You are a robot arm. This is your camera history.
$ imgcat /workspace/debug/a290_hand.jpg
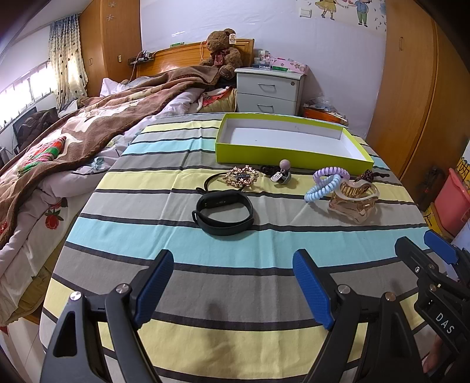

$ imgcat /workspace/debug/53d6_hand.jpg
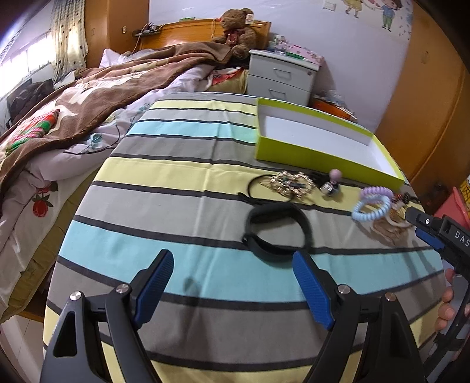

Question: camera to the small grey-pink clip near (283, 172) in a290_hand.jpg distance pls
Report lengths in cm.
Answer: The camera is 23 cm from the small grey-pink clip near (283, 172) in a290_hand.jpg.

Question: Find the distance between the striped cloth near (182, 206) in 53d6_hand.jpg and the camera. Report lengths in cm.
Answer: About 17 cm.

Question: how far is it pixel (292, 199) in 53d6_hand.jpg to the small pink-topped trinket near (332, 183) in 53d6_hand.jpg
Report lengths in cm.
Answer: Best guess: 6 cm.

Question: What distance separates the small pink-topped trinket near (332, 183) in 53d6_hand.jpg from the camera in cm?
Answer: About 19 cm.

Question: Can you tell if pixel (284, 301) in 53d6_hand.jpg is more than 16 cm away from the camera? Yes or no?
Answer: No

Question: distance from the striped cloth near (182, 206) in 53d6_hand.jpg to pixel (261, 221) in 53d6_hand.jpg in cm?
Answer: Around 8 cm, point to point.

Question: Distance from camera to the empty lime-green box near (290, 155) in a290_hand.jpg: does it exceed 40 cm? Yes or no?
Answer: No

